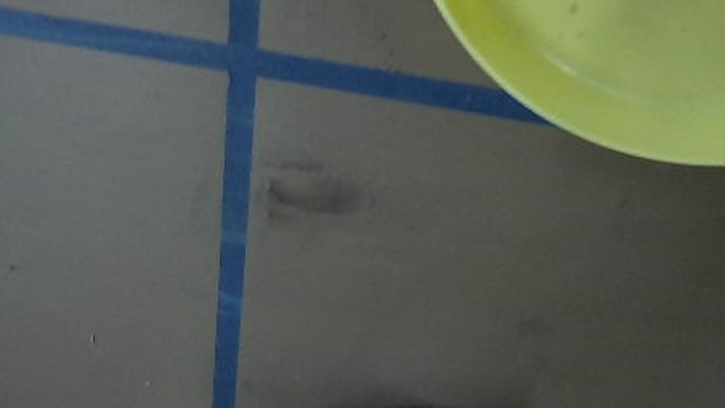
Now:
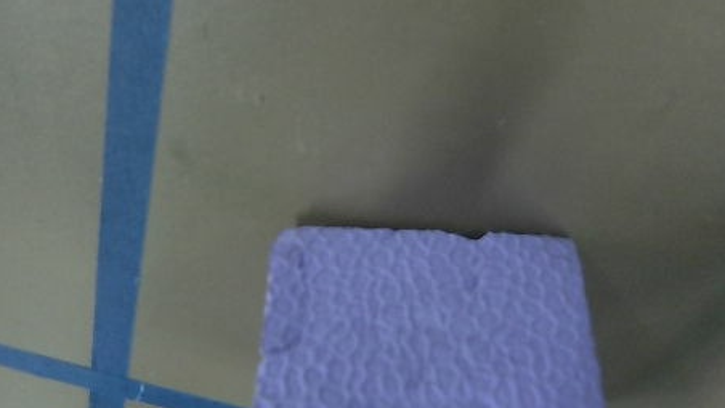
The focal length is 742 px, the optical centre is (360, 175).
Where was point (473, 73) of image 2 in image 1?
[366, 345]
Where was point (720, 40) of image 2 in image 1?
[474, 324]
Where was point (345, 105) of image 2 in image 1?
[308, 363]
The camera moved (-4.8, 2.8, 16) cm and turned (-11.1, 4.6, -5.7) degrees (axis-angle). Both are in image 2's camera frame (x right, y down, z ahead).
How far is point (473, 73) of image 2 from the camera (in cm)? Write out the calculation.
Same point in image 1: (366, 345)
Lens distortion: small
Corrected for the turn = (366, 345) rotated by (11.1, -4.6, 5.7) degrees = (297, 196)
Disparity in x = 297 - 473 = -176 px
Pixels from centre = 297 - 360 = -63 px
Depth = (focal length × move right - pixels from centre × move ahead) / disparity = (742 × (-4.8) - (-63) × 16) / (-176) = (-3561.6 - (-1008)) / (-176) = -2553.6 / (-176) = 14.5 cm
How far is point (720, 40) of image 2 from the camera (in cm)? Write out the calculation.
Same point in image 1: (474, 324)
Lens distortion: small
Corrected for the turn = (474, 324) rotated by (11.1, -4.6, 5.7) degrees = (404, 185)
Disparity in x = 404 - 720 = -316 px
Pixels from centre = 404 - 360 = 44 px
Depth = (focal length × move right - pixels from centre × move ahead) / disparity = (742 × (-4.8) - 44 × 16) / (-316) = (-3561.6 - 704) / (-316) = -4265.6 / (-316) = 13.5 cm
